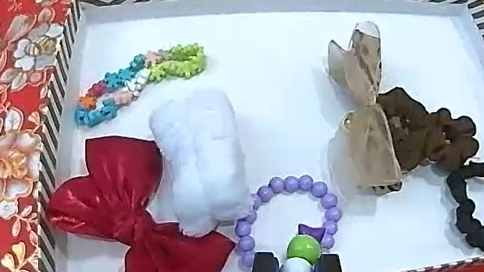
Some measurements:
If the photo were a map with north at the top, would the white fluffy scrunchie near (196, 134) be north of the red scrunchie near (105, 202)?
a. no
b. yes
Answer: b.
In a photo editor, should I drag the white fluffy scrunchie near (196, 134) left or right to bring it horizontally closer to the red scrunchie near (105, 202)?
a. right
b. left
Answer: b.
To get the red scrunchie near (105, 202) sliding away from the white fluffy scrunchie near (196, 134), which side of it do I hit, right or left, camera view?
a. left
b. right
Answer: b.
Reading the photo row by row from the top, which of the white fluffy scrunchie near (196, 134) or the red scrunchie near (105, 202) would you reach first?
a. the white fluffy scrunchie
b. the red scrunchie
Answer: a.
